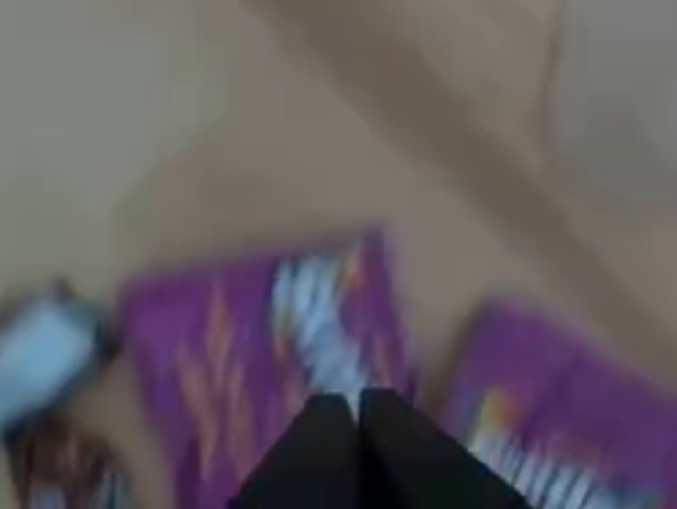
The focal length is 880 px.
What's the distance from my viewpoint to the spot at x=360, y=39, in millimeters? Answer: 238 millimeters
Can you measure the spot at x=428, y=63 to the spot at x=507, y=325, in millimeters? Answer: 72 millimeters
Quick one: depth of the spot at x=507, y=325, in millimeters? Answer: 234 millimeters
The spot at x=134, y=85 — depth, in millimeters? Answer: 230 millimeters
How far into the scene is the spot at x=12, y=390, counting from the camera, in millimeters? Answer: 201 millimeters
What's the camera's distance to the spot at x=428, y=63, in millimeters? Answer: 240 millimeters
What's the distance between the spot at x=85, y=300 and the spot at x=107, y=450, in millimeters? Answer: 38 millimeters
